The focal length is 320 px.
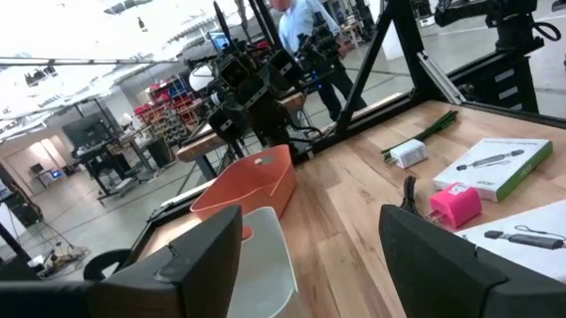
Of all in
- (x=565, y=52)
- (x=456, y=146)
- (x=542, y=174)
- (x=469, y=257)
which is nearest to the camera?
(x=469, y=257)

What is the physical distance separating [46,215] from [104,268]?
4.816 metres

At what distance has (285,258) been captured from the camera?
1.391 ft

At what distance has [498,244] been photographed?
28.0cm

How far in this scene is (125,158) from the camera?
4.955 meters

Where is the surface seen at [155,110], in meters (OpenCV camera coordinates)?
(-1.810, -0.685, 4.620)

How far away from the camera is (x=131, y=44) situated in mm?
4297

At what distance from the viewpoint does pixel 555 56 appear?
9.467 feet

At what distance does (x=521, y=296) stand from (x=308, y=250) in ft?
1.298

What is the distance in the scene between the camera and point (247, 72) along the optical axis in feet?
1.902

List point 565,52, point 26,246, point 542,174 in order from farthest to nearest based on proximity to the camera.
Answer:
1. point 26,246
2. point 565,52
3. point 542,174

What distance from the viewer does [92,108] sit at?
4553 millimetres

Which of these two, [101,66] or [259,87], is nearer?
[259,87]

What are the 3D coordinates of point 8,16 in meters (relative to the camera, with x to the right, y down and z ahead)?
(-3.332, -1.732, 3.975)

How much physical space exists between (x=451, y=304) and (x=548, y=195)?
0.357 m

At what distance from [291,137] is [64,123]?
4862 mm

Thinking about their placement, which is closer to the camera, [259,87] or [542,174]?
[542,174]

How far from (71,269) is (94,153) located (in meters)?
1.779

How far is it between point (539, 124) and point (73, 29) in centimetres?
503.8

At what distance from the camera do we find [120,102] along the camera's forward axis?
458.9cm

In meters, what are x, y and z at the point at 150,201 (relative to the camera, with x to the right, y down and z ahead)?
(-1.652, 0.530, 4.035)

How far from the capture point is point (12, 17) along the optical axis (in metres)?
3.983

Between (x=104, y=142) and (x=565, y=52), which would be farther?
(x=104, y=142)
